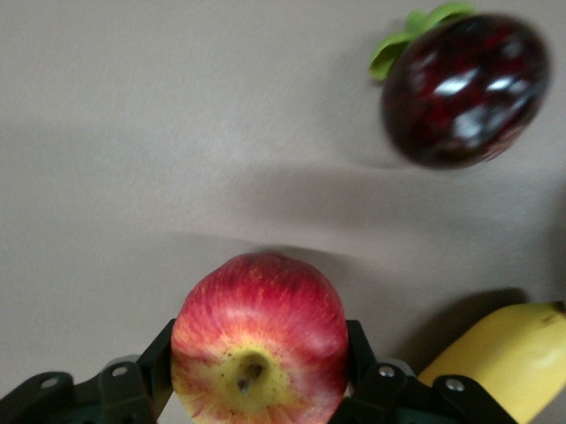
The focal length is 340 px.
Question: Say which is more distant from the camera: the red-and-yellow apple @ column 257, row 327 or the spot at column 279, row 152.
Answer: the spot at column 279, row 152

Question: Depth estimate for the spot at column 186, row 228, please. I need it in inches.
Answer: 7.6 inches

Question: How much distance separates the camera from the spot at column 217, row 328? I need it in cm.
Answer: 12.1 centimetres

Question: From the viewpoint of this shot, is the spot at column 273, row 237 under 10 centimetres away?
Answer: no

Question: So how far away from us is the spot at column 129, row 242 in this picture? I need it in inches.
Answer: 7.8 inches

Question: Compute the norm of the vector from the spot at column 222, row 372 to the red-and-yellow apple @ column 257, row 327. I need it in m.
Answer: 0.022 metres

